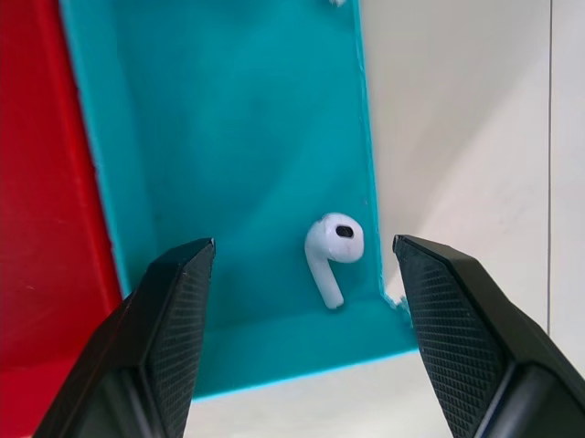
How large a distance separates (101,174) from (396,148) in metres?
0.106

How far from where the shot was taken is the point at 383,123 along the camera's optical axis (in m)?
0.140

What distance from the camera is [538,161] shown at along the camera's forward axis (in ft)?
0.528

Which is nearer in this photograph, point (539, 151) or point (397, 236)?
point (397, 236)

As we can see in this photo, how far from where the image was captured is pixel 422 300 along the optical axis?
86 millimetres

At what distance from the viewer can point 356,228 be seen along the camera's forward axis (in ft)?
0.431

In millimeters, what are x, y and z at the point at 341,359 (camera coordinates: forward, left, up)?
(113, -17, -43)

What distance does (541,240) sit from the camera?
0.168m

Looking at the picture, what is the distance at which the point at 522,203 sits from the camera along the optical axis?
6.42 inches

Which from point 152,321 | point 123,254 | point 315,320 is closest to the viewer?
point 152,321

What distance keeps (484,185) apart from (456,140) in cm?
2.5

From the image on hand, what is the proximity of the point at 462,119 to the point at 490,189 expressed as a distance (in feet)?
0.112

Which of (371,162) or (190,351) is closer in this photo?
(190,351)

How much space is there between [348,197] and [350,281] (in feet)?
0.108

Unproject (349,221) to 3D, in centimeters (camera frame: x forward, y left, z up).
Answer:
(13.2, -2.2, 0.0)

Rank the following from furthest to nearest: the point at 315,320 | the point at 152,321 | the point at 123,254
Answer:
the point at 315,320 > the point at 123,254 > the point at 152,321

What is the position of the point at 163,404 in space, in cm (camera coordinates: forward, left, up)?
(6.2, 2.2, -3.2)

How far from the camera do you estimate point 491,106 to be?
154mm

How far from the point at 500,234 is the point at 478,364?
119 mm

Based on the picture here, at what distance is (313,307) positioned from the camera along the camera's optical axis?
0.457 ft

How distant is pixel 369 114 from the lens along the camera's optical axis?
13.9cm

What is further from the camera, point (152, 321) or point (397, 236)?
point (397, 236)

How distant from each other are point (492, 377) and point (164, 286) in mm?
60
